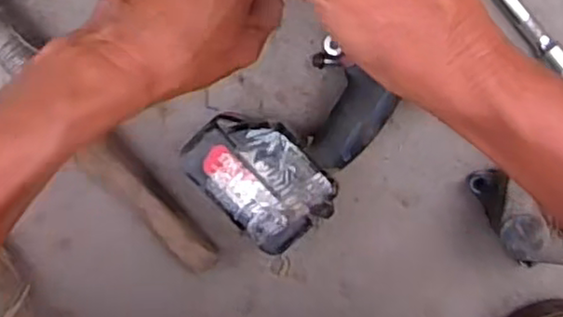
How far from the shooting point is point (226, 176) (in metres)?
0.522

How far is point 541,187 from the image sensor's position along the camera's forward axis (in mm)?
277

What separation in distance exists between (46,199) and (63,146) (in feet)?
0.910

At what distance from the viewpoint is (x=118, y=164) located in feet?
1.922

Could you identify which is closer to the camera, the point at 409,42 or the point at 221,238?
the point at 409,42

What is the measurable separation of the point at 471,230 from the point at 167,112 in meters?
0.290

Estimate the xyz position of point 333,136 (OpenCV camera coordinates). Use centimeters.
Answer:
(4.3, -1.8, 53.7)

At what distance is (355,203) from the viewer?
0.590 metres

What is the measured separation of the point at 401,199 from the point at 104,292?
0.914 ft

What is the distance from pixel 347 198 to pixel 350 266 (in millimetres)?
64

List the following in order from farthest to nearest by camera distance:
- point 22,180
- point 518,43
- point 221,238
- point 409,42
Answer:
point 221,238
point 518,43
point 22,180
point 409,42

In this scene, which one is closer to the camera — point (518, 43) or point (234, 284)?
point (518, 43)

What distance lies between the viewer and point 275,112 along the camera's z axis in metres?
0.586

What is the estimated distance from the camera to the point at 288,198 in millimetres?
521

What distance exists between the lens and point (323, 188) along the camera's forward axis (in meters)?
0.524

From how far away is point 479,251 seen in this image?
59.9 centimetres

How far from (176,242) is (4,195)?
0.820ft

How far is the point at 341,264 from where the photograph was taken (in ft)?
1.977

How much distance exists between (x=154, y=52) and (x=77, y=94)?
1.79 inches

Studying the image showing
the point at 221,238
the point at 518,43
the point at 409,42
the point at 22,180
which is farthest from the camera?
the point at 221,238

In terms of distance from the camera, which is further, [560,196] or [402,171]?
[402,171]

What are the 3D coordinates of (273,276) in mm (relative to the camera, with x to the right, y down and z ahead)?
(-6, 107, 611)

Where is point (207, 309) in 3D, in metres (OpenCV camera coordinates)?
(-0.066, 0.137, 0.620)
